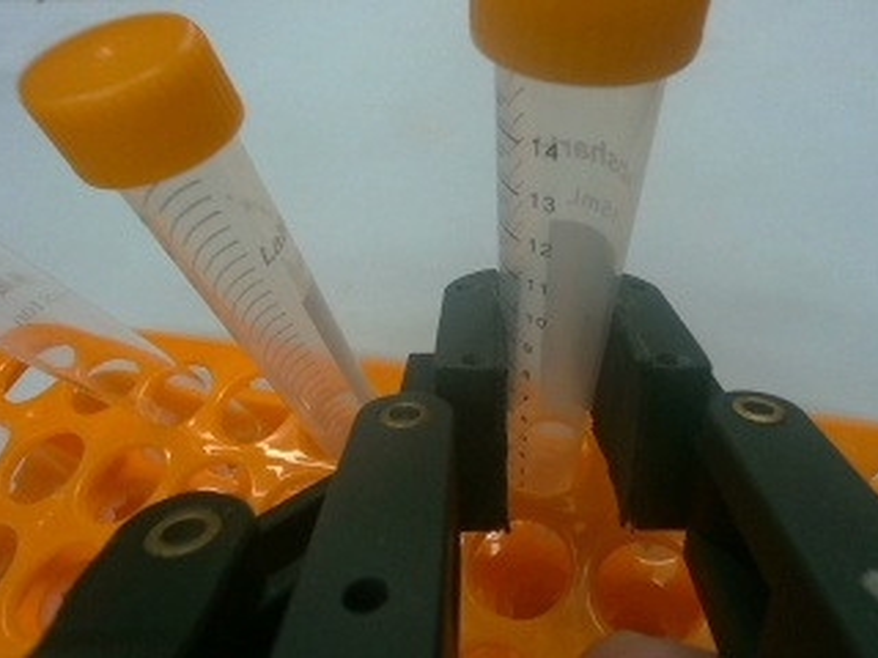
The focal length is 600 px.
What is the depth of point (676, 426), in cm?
7.8
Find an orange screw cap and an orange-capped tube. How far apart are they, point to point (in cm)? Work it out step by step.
Orange screw cap: at (127, 89), depth ≈ 6.4 cm
Orange-capped tube: at (588, 53), depth ≈ 5.1 cm
Gap in the image plane ≈ 4.8 cm
Depth gap = 6.4 - 5.1 = 1.3 cm
Total distance = √(gap in the image plane² + depth gap²) = √(4.8² + 1.3²) = 5.0 cm
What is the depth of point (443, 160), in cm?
25.6
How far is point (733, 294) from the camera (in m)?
0.191
